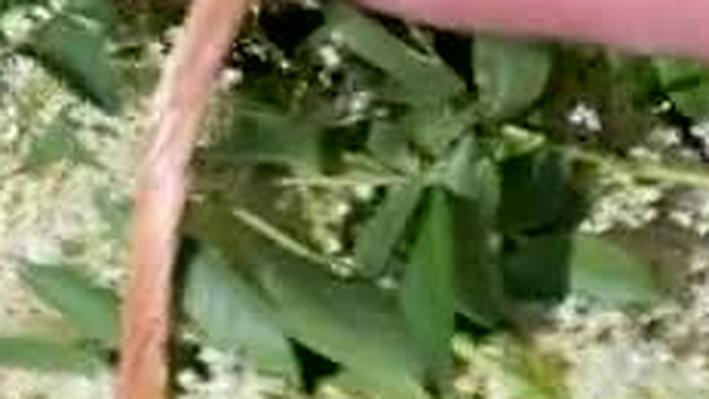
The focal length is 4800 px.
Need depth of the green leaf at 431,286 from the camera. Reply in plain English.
That's 1.57 m.
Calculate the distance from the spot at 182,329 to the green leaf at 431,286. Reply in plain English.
Close to 0.09 m.
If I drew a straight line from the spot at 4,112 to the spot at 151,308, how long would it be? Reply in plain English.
I'd say 0.17 m.
